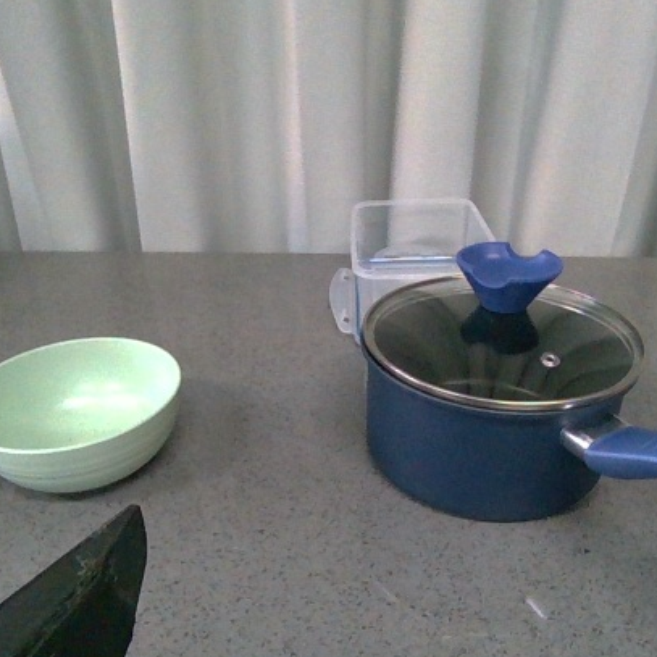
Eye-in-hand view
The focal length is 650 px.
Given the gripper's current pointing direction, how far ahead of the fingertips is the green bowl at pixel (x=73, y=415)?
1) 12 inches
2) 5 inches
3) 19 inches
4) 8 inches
1

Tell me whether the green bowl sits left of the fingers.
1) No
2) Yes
2

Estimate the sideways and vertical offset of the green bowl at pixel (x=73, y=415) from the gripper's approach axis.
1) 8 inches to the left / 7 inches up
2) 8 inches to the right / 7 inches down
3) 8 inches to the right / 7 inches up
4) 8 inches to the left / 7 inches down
4

